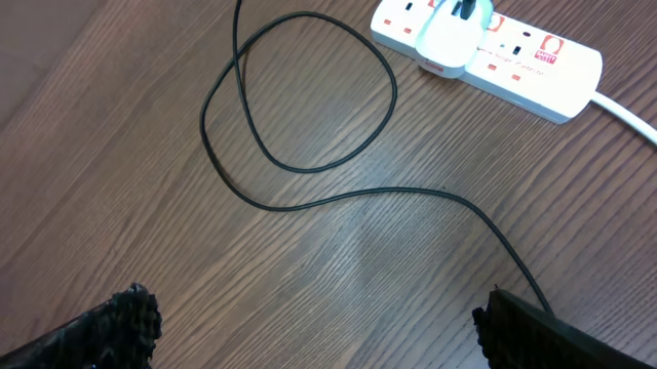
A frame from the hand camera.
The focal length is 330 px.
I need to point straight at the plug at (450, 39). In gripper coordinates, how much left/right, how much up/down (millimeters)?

106 mm to the right, 65 mm up

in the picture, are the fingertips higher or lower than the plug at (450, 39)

lower

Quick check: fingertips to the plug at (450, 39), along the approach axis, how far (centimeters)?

24.2 cm

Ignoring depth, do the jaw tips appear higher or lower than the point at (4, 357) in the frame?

higher

